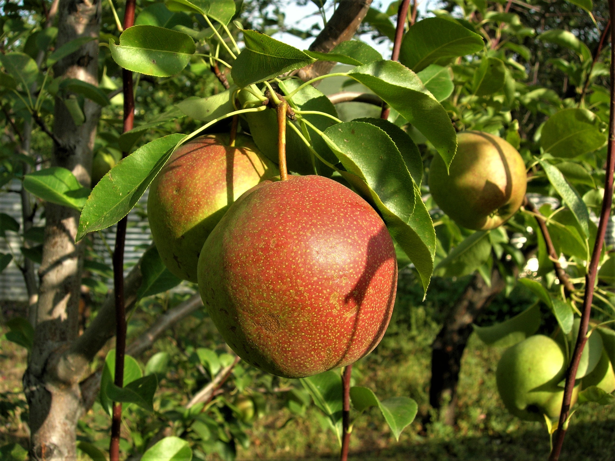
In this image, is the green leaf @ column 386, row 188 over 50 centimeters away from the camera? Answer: No.
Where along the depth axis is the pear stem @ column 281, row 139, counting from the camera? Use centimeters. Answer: 31.3 centimeters.
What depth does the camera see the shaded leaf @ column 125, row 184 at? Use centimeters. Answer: 31.5 centimeters.
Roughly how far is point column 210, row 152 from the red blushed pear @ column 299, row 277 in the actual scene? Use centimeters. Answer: 9.7 centimeters.
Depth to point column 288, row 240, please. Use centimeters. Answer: 29.2 centimeters.
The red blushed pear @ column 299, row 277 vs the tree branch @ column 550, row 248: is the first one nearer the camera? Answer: Yes.
